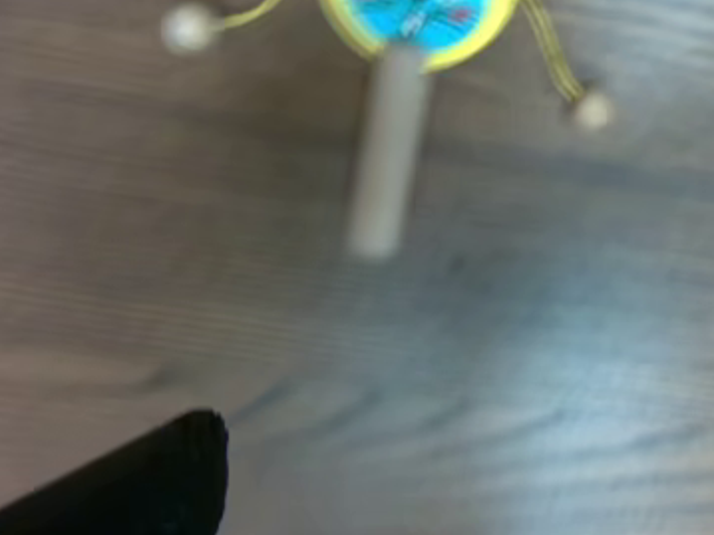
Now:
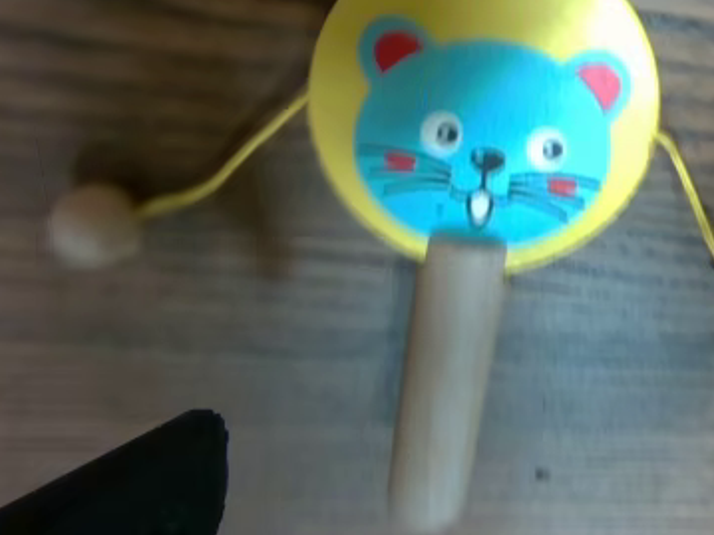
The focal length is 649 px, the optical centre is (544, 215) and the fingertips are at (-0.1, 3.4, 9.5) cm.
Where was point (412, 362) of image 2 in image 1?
[366, 127]
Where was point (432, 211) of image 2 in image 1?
[385, 25]
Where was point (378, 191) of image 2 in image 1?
[355, 10]
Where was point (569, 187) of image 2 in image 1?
[465, 15]
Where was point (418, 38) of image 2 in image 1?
out of view
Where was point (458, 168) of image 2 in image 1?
out of view
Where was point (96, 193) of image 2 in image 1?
[194, 6]
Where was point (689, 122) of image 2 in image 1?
out of view
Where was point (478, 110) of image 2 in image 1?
out of view
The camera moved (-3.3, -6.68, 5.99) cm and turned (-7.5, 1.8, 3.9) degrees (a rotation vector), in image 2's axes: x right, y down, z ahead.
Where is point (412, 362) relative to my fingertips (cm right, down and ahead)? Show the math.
Same point in image 1: (366, 127)
Lens distortion: small
Corrected for the turn = (366, 127) rotated by (7.5, -1.8, -3.9) degrees = (330, 51)
Shift in y = 51 - 362 = -311 px
Pixels from centre = 51 - 215 = -164 px
Depth = (focal length * move down - pixels from centre * move ahead) / shift = (649 * (-6.68) - (-164) * 5.99) / (-311) = (-4335.32 - (-982.36)) / (-311) = -3352.96 / (-311) = 10.8 cm
Right of the camera = (x - centre x) * depth / focal length = (412 - 544) * 10.8 / 649 = -2.2 cm
Down from the camera = (y - centre y) * depth / focal length = (362 - 215) * 10.8 / 649 = 2.4 cm
From the fingertips = (right, down, depth) - fingertips = (-2.2, 2.4, 10.8) - (-0.1, 3.4, 9.5) = (-2.1, -1.0, 1.3) cm
Between the fingers? no
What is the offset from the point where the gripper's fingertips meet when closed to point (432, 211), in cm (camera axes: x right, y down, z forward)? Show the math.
Same point in image 1: (385, 25)
Lens distortion: small
Corrected for the turn = (385, 25) rotated by (7.5, -1.8, -3.9) degrees = (339, -61)
Shift in y = -61 - 211 = -272 px
Pixels from centre = -61 - 215 = -276 px
Depth = (focal length * move down - pixels from centre * move ahead) / shift = (649 * (-6.68) - (-276) * 5.99) / (-272) = (-4335.32 - (-1653.24)) / (-272) = -2682.08 / (-272) = 9.9 cm
Right of the camera = (x - centre x) * depth / focal length = (432 - 544) * 9.9 / 649 = -1.7 cm
Down from the camera = (y - centre y) * depth / focal length = (211 - 215) * 9.9 / 649 = -0.1 cm
From the fingertips = (right, down, depth) - fingertips = (-1.7, -0.1, 9.9) - (-0.1, 3.4, 9.5) = (-1.6, -3.5, 0.4) cm
Between the fingers? no
